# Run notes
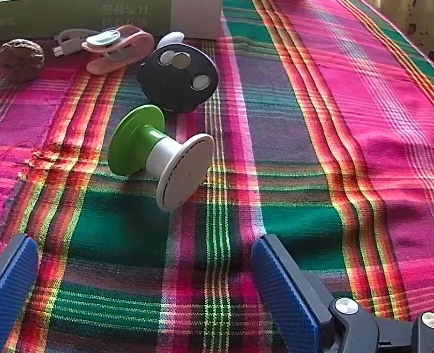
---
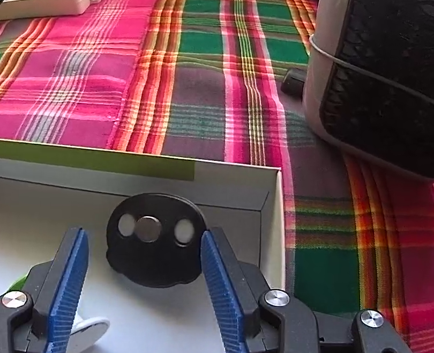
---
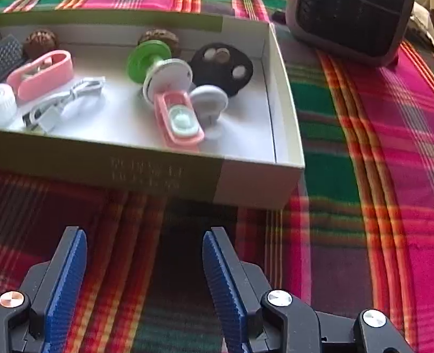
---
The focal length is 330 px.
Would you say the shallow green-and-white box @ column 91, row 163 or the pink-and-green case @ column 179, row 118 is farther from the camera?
pink-and-green case
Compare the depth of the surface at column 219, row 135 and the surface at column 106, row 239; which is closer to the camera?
surface at column 106, row 239
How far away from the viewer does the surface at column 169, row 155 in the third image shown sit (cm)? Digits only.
13.8
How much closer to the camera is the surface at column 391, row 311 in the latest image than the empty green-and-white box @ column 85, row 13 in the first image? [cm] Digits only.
6.1
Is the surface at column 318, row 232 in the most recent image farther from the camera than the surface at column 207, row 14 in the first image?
nope
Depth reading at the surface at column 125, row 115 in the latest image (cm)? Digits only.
19.8
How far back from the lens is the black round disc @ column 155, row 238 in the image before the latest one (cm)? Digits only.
12.8
